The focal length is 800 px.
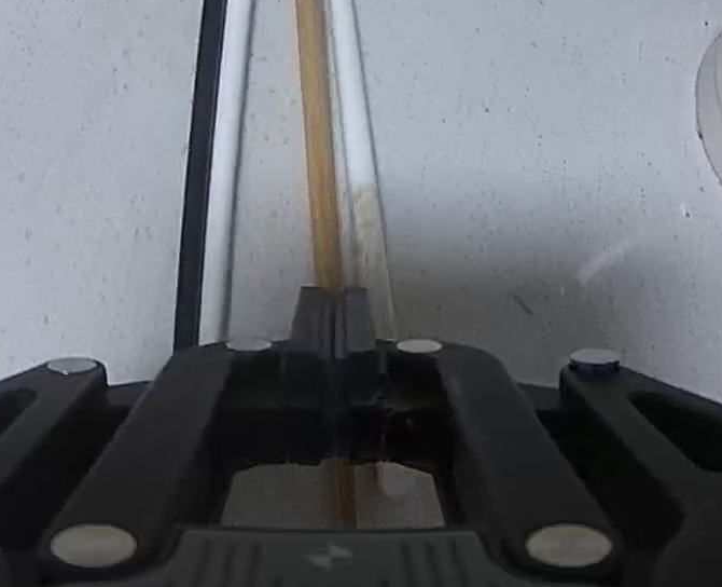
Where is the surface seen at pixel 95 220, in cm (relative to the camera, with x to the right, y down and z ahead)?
(-6.0, -1.5, 17.8)

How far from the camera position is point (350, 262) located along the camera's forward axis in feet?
0.635

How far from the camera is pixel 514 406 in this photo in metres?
0.092

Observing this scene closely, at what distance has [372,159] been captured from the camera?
20.1 centimetres

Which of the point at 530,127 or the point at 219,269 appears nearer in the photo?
the point at 219,269

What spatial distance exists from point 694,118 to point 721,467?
0.625 ft

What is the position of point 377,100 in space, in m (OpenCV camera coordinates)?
(0.004, -0.050, 0.209)

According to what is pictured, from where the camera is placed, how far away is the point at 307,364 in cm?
11.3

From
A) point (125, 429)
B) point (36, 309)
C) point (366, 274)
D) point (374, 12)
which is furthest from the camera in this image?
point (374, 12)

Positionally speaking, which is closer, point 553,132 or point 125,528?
point 125,528

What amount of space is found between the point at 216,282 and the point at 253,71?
2.25 inches

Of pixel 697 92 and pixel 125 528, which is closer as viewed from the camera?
pixel 125 528

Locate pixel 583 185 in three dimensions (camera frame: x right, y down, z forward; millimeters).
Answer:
(63, -29, 221)

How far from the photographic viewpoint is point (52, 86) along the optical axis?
0.600 ft

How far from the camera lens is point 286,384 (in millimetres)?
109

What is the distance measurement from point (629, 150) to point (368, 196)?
8.7 cm

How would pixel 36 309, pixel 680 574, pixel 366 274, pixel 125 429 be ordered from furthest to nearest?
1. pixel 366 274
2. pixel 36 309
3. pixel 125 429
4. pixel 680 574

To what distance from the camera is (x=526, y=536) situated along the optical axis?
6.7 centimetres

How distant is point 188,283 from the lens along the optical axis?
18.0 centimetres

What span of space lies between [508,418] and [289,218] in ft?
0.369

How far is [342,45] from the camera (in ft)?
0.687

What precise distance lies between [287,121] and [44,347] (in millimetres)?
82
